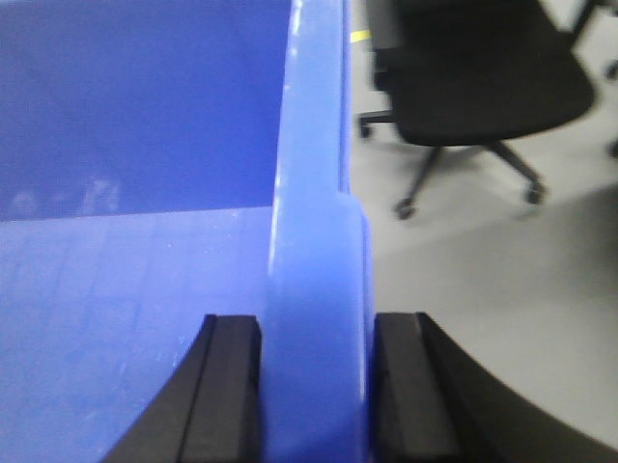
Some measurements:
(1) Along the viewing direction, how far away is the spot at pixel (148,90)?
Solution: 0.231 meters
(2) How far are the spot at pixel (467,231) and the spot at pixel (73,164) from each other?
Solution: 1.344 meters
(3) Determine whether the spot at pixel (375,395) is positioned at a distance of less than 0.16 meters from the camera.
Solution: yep
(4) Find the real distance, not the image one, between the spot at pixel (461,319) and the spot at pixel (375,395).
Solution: 1.320 meters
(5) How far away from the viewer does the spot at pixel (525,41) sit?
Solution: 0.995 meters
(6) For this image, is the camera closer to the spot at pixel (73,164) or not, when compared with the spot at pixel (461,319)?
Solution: yep
